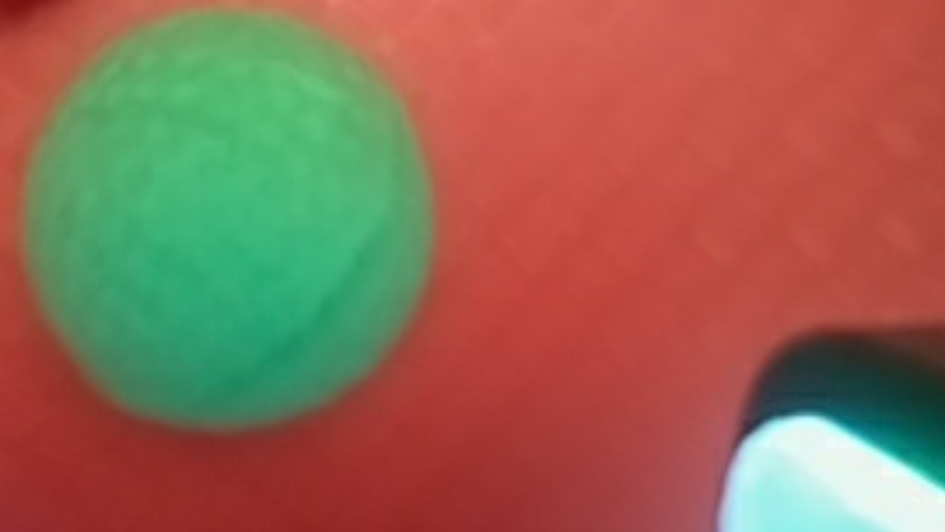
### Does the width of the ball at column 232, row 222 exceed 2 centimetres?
Yes.

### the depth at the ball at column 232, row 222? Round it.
10 centimetres.

